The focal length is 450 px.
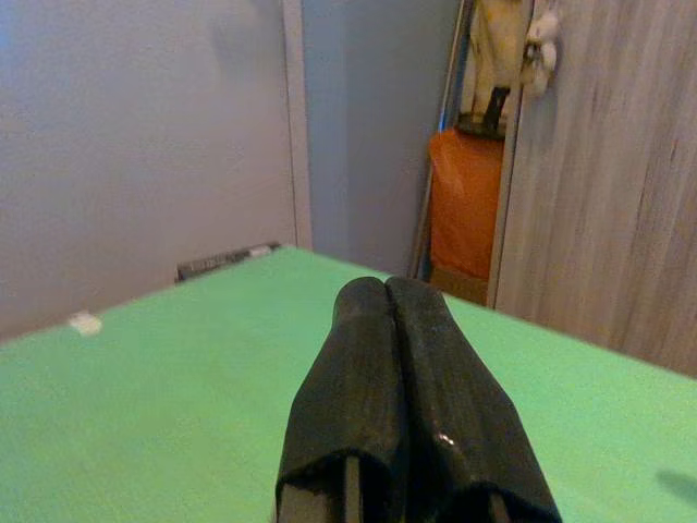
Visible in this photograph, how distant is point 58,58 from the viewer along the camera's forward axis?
24.42 inches

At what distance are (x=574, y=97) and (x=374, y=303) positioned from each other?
2.453 ft

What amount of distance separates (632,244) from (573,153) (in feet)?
0.554

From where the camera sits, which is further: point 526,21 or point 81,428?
point 526,21

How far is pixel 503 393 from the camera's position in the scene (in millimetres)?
67

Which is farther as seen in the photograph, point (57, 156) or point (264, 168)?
point (264, 168)

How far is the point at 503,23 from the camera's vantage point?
99.1 centimetres

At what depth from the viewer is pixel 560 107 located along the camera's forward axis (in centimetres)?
71.2

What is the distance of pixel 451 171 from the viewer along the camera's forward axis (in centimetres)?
98.6

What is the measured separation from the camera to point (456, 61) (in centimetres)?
106.5

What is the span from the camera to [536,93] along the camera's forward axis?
708 millimetres

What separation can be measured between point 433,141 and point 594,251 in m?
0.439

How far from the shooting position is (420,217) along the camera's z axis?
3.687ft

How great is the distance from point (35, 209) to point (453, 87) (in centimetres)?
90.2

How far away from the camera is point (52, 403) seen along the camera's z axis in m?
0.296

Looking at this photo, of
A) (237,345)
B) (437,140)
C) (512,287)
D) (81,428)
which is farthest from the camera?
(437,140)

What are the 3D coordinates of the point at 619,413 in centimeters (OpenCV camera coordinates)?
(17.0, 9.6, 28.4)

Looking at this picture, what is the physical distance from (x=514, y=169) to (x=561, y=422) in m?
0.605

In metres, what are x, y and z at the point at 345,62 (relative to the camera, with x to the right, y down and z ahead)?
(-0.014, -0.403, 0.894)

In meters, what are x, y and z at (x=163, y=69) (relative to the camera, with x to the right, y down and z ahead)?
(-0.301, -0.308, 0.705)

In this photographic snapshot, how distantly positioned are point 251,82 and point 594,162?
594mm

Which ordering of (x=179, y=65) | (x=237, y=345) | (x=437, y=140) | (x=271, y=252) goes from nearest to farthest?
1. (x=237, y=345)
2. (x=271, y=252)
3. (x=179, y=65)
4. (x=437, y=140)
